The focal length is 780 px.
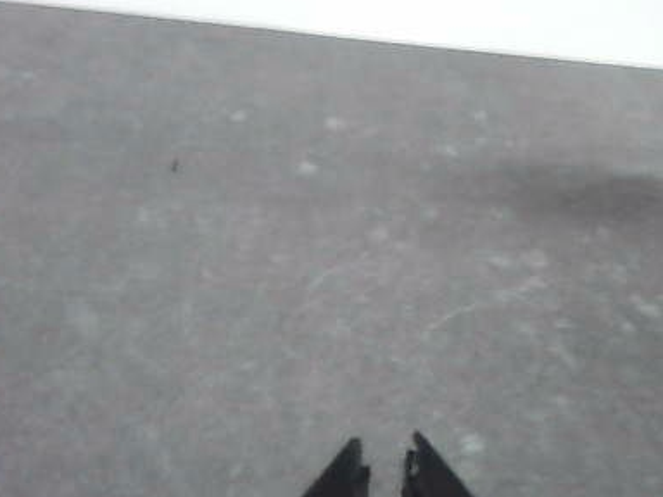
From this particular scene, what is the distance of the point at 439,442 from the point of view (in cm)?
29.6

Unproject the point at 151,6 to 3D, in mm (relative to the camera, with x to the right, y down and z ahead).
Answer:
(-156, -211, 705)

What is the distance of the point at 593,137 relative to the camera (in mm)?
572

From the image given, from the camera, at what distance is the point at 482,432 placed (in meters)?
0.30

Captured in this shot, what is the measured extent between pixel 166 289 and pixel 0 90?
255 mm

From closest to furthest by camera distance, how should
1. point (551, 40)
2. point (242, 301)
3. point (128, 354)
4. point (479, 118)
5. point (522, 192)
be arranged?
point (128, 354) < point (242, 301) < point (522, 192) < point (479, 118) < point (551, 40)

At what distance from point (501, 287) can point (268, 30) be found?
1.335 feet

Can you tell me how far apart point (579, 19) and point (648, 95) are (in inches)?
3.97

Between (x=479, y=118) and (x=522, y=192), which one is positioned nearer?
(x=522, y=192)

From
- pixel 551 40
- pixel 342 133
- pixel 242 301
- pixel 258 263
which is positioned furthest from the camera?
pixel 551 40

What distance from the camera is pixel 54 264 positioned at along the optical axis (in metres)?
0.38

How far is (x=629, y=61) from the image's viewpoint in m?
0.73

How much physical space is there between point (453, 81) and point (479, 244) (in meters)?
0.26

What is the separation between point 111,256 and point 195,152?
0.12 metres

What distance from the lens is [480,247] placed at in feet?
1.39

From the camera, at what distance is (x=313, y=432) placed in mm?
296

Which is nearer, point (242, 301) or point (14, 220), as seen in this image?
point (242, 301)

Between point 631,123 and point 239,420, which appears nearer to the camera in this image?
point 239,420

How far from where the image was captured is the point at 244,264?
38.8cm

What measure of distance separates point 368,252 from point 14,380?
0.586ft

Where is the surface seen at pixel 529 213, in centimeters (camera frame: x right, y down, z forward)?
(11.8, -2.1, 46.3)

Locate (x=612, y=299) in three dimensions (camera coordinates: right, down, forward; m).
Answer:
(0.144, 0.026, 0.393)

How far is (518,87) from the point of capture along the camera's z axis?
646 millimetres
